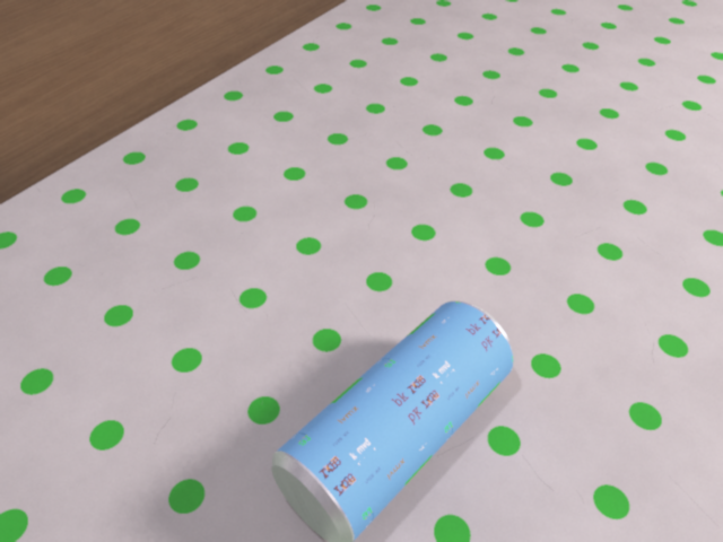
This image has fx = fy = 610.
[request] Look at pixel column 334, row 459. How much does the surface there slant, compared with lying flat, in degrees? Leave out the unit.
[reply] 8
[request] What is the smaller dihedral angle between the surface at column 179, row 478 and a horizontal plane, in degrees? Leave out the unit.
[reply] 0
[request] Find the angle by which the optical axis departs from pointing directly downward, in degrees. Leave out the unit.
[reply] 43
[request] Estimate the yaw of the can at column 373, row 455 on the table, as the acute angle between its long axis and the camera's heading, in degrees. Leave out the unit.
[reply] 42
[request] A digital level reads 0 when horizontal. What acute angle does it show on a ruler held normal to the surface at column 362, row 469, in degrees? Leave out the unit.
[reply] 58
